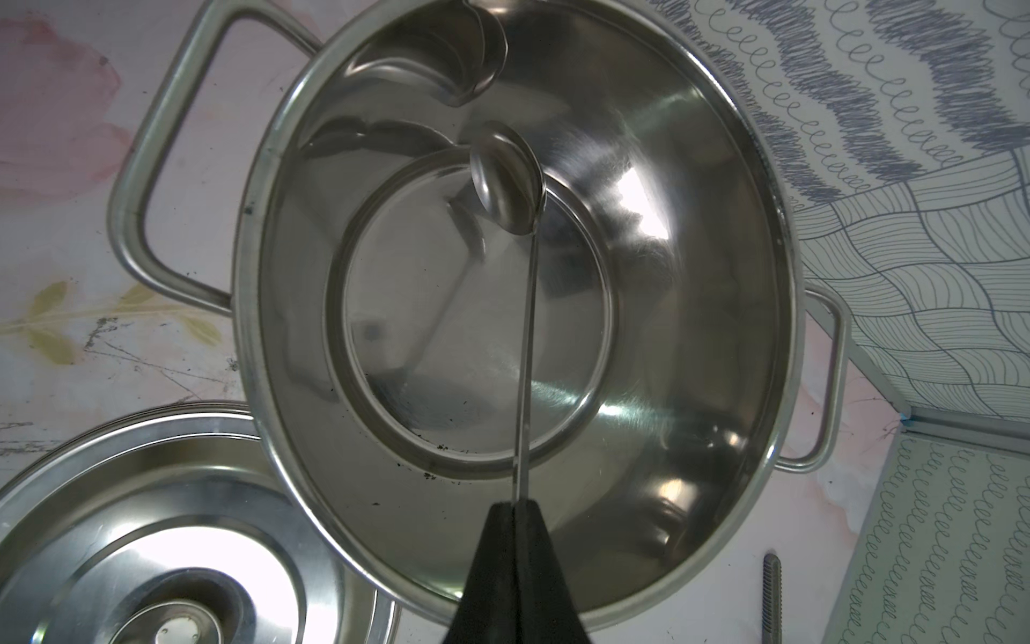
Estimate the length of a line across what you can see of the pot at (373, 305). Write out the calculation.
True size ~ 25.9 cm
Edge pixels: (327, 42), (708, 560)
Size in the image = sqrt((708 - 327)**2 + (560 - 42)**2) = 643 px
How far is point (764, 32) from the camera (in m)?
0.287
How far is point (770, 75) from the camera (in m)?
0.307
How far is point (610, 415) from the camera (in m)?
0.308
